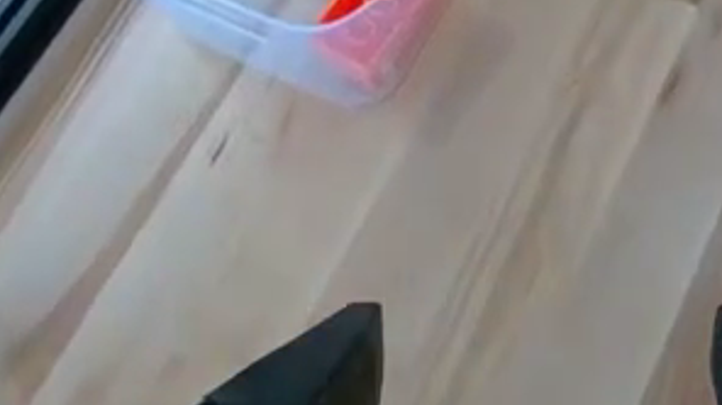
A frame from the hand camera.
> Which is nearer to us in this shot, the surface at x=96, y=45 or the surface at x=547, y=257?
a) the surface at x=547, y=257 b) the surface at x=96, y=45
a)
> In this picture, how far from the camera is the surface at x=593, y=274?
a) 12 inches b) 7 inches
a)
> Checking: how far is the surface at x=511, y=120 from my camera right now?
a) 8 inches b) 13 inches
b)
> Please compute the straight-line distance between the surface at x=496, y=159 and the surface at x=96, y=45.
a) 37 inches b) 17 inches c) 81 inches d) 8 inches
d)
